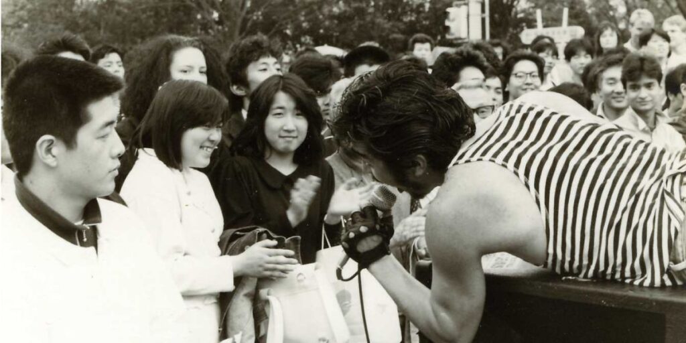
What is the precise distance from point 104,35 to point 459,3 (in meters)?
9.57

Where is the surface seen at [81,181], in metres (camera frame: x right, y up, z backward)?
(-0.71, -0.03, -2.19)

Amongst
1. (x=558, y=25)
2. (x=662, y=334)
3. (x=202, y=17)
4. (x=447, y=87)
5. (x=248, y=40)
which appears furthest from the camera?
(x=558, y=25)

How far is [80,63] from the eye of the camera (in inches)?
88.4

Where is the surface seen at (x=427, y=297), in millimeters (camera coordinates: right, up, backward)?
(263, -392, -2488)

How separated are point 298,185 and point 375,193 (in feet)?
2.06

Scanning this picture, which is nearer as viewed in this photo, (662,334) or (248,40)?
(662,334)

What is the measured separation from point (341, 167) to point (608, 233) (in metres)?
2.10

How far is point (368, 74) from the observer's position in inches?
96.7

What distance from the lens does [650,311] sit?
2.10 m

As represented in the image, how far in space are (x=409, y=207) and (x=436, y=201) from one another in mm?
1964

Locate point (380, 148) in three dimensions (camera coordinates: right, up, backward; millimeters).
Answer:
(111, 69, -2387)

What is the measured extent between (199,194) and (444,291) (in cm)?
126

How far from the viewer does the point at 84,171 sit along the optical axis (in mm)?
2193

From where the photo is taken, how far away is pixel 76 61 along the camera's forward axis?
2.25m

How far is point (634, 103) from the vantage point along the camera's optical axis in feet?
19.1

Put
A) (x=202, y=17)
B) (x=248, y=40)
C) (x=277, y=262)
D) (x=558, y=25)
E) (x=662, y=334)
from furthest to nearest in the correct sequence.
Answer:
1. (x=558, y=25)
2. (x=202, y=17)
3. (x=248, y=40)
4. (x=277, y=262)
5. (x=662, y=334)

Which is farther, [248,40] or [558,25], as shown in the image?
[558,25]

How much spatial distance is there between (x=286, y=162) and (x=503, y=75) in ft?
13.2

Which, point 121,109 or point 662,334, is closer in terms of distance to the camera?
point 662,334

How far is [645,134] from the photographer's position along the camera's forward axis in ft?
18.3

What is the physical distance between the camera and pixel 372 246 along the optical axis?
2.55 meters

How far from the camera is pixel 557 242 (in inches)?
89.4
